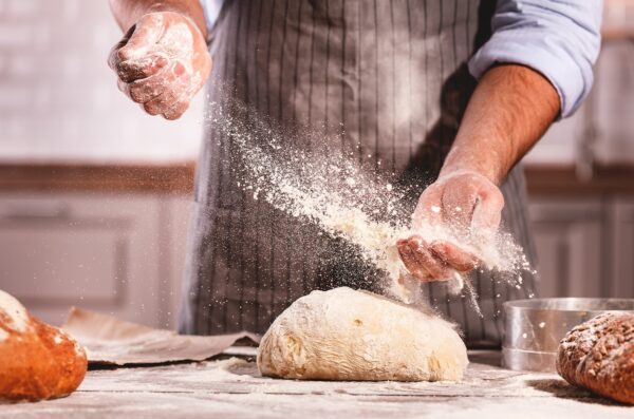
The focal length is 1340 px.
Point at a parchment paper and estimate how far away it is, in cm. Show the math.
Location: (142, 341)
Opposite edges: (61, 326), (258, 341)
Apparent span = √((258 − 61)² + (341 − 326)²) = 198 px
Real span ≈ 22.7 cm
Depth = focal length × real span / apparent span = 1340 × 22.7 / 198 = 153.6 cm
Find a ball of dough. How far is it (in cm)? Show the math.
Location: (359, 340)
Opposite edges: (264, 336), (465, 348)
Apparent span = √((465 − 264)² + (348 − 336)²) = 201 px
Real span ≈ 20.2 cm
Depth = focal length × real span / apparent span = 1340 × 20.2 / 201 = 134.7 cm
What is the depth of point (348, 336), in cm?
133.9
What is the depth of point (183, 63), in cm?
146.8
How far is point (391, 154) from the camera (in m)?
1.656
